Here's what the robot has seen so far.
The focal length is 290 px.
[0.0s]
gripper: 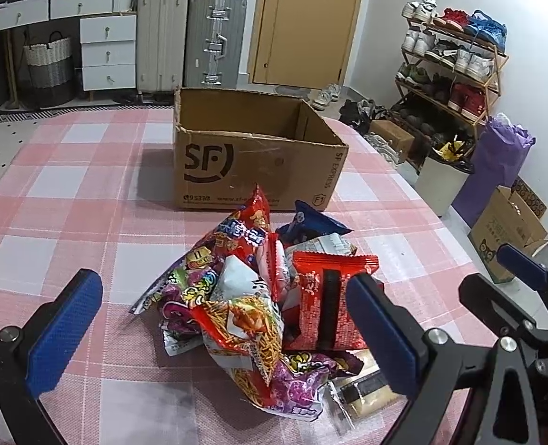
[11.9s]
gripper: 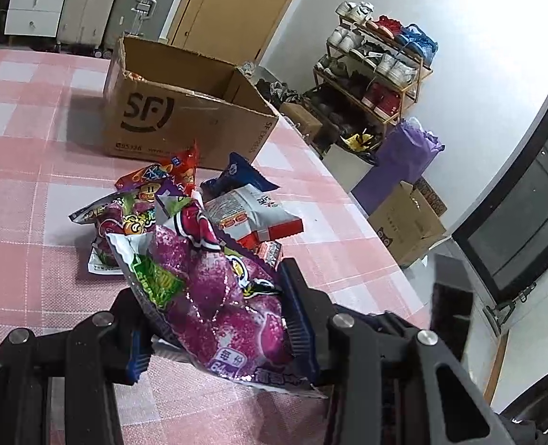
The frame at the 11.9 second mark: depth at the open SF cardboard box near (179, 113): 355 millimeters
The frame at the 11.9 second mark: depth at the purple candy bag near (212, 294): 88 millimeters
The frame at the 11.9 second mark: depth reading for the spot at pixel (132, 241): 94 millimeters
